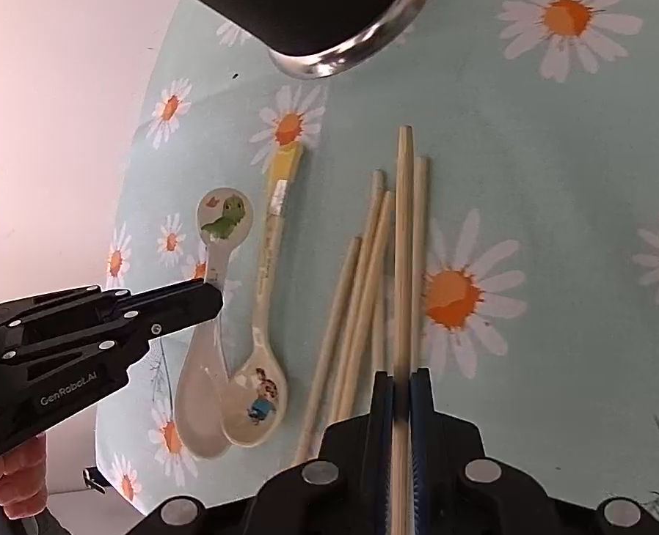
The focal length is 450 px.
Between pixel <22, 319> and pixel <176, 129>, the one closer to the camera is pixel <22, 319>.
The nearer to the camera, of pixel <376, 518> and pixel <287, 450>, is pixel <376, 518>.
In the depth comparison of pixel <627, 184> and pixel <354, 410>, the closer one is pixel <627, 184>.
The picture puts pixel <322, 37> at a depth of 21.1 cm.
